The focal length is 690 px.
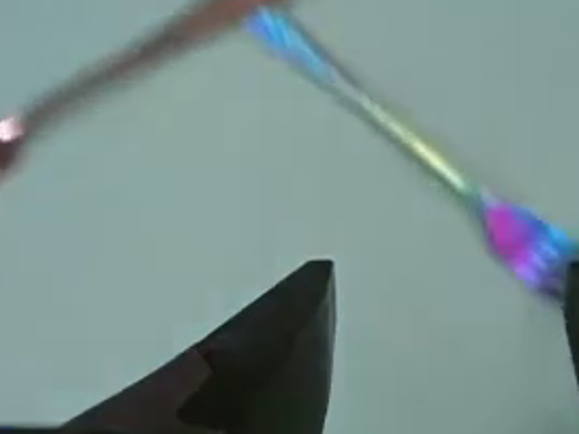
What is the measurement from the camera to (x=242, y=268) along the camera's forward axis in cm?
26.9

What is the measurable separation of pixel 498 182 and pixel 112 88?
0.16m

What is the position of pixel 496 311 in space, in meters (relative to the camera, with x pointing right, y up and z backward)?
(0.078, -0.035, -0.253)

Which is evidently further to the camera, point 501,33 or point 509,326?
point 501,33

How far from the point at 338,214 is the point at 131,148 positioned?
3.44 inches

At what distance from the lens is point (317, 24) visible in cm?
29.0

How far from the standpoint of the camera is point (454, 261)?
0.851ft

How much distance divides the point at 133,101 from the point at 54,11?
5.6cm

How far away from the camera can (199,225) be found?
274mm

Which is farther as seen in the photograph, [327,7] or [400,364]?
[327,7]

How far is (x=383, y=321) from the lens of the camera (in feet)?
0.84

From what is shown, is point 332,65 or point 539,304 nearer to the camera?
point 539,304

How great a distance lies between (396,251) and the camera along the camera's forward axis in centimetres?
26.3

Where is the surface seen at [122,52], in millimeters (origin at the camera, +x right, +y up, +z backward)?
(-68, 69, -296)

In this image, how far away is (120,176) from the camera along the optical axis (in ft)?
0.93

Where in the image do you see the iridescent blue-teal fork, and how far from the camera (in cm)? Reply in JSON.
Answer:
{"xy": [430, 159], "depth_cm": 27.0}

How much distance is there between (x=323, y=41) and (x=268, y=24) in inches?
0.98

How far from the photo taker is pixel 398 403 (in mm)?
250
